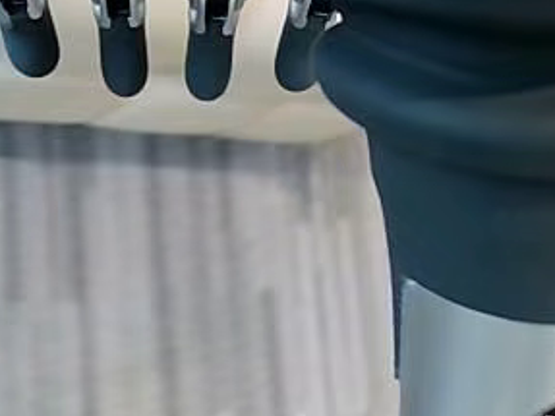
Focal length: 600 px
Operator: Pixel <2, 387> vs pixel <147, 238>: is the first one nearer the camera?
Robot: yes
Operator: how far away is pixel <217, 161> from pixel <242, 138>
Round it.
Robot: around 6 cm
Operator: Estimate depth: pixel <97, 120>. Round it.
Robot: around 70 cm
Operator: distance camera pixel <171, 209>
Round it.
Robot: around 85 cm
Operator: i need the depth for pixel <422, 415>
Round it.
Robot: around 8 cm
